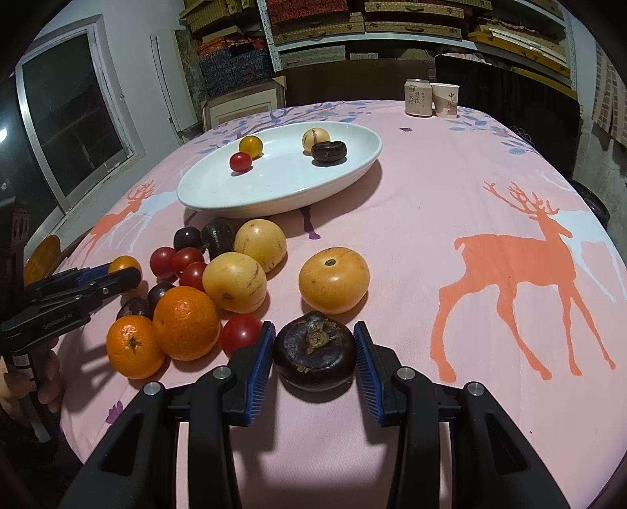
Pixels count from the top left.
To slide the paper cup toward the dark wrinkled fruit at (314, 354), which way should I push it, right or left, from the camera's view?
Answer:
left
If this image were shown on a transparent display and viewed from its front, is the paper cup to the right or left of the dark wrinkled fruit at (314, 354)?
Answer:
right
If a function returns true when its first argument is farther from the camera, does `check(the paper cup, the dark wrinkled fruit at (314, 354))` return true?
Answer:
yes
If a photographer sorted just the dark wrinkled fruit at (314, 354) and the paper cup into near and far layers, would the paper cup go in the background or the foreground?
Answer:
the background
